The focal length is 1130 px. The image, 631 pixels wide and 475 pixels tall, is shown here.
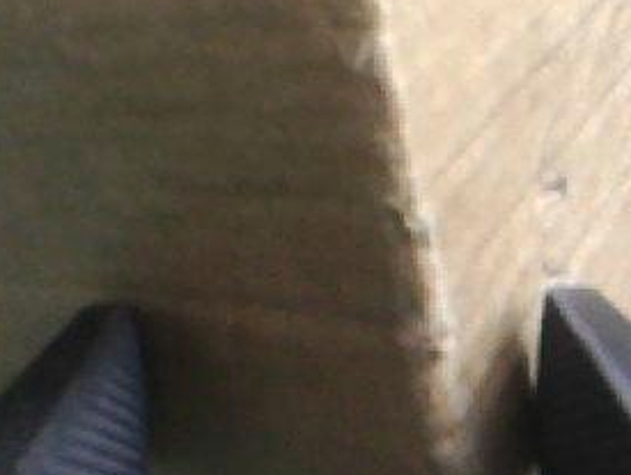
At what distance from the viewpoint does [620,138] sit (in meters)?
0.150

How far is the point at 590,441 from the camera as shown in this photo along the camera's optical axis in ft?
0.333

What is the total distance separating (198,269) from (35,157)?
0.020 meters

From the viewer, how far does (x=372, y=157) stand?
0.096 meters

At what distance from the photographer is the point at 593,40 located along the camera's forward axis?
0.140 metres

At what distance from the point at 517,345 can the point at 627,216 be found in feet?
0.139

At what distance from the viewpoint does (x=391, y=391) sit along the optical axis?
108 millimetres

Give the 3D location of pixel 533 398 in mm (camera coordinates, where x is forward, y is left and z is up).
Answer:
(124, -23, -17)

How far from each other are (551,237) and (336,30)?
4.8cm

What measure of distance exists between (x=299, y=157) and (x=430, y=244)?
0.046 feet

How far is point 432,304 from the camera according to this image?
4.06 inches

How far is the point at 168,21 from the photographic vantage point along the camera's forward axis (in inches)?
3.90

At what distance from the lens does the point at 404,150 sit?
97mm

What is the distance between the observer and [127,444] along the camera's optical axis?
11.1cm

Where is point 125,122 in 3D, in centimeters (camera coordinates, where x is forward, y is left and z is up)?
(10.7, 1.8, 1.1)

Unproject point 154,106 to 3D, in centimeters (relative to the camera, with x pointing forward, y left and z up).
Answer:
(10.4, 1.5, 1.2)

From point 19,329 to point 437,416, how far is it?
0.160ft
